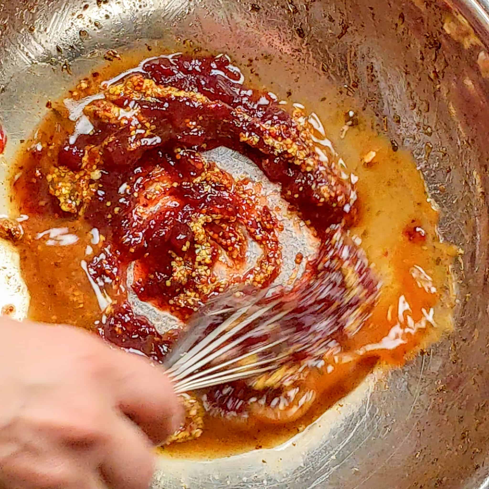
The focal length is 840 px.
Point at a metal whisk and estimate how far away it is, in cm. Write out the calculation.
Location: (278, 323)
Opposite edges: (169, 376), (373, 278)
Span in pixels = √((373 − 169)² + (376 − 278)²) = 226 px
Actual span ≈ 11.5 cm
Depth = focal length × actual span / span in pixels = 840 × 11.5 / 226 = 42.7 cm
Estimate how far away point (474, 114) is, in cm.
40.5
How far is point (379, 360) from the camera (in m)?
0.432
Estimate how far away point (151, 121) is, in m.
0.429
